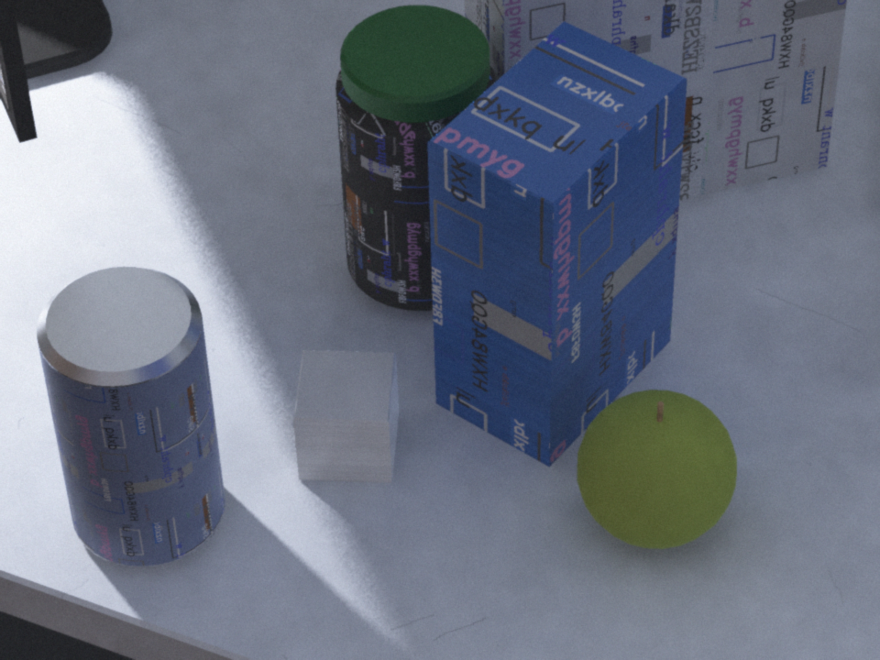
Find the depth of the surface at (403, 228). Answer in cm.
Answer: Roughly 115.6 centimeters
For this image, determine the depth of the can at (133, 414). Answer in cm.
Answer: Roughly 102.6 centimeters
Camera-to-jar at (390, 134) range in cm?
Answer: Roughly 111.7 centimeters
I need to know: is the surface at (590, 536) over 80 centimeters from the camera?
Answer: Yes
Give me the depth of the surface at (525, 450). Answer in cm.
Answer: Roughly 113.8 centimeters
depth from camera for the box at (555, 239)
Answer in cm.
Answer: Roughly 103.4 centimeters
